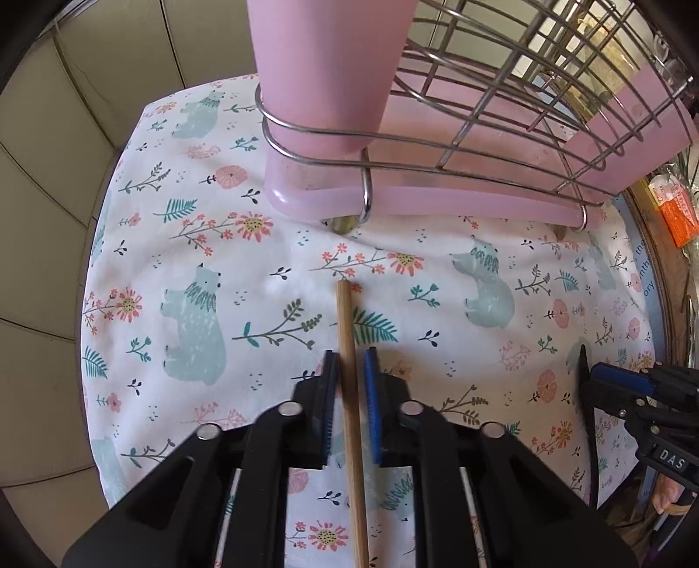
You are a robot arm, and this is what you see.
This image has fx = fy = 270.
<question>Distance, the wooden chopstick at x=350, y=393 to the surface at x=323, y=333? I need it in mm.</question>
<answer>32</answer>
<question>So how far away from us is the wooden chopstick at x=350, y=393 in this picture? I need it in mm.</question>
<answer>116</answer>
<question>Estimate the depth separation of the surface at x=323, y=333 relative to the surface at x=474, y=116. I need it in mm.</question>
<answer>48</answer>
